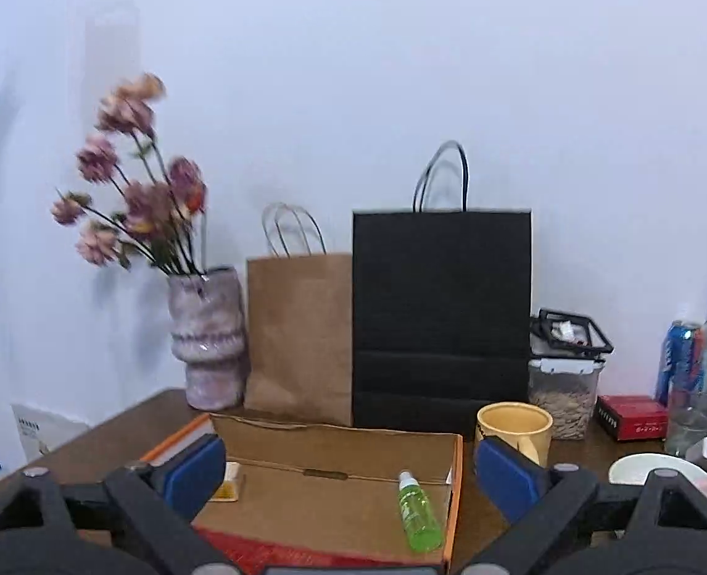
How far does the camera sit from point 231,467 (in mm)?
492

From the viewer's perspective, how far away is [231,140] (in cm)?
79.6

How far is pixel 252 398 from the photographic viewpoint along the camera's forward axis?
76.8cm

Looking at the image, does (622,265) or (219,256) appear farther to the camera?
(219,256)

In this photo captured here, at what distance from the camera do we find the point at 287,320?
2.427ft

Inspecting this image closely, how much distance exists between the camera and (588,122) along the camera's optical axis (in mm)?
616

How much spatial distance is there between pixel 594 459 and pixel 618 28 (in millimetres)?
669

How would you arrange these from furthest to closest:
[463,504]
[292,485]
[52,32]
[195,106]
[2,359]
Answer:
[2,359] → [52,32] → [195,106] → [292,485] → [463,504]

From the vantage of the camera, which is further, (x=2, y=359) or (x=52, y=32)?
(x=2, y=359)

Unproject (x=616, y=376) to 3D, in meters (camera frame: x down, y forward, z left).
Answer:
(0.136, 0.654, -0.431)

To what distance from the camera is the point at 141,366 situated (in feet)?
3.07

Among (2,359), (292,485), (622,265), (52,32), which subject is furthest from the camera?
(2,359)

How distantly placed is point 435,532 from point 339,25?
76.6 centimetres

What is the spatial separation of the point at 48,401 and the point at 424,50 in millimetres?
1274

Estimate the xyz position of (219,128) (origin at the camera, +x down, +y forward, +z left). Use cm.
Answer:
(-30.2, 80.0, 24.7)

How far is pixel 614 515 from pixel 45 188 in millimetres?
1270

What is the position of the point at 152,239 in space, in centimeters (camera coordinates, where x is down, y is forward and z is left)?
(-7.9, 66.3, 31.0)

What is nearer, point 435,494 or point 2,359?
point 435,494

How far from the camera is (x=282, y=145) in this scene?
76.9cm

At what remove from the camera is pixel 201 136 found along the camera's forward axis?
815 millimetres

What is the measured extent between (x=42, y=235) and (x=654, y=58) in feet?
4.53

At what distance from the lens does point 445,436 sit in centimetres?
49.1

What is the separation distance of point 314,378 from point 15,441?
4.060 ft
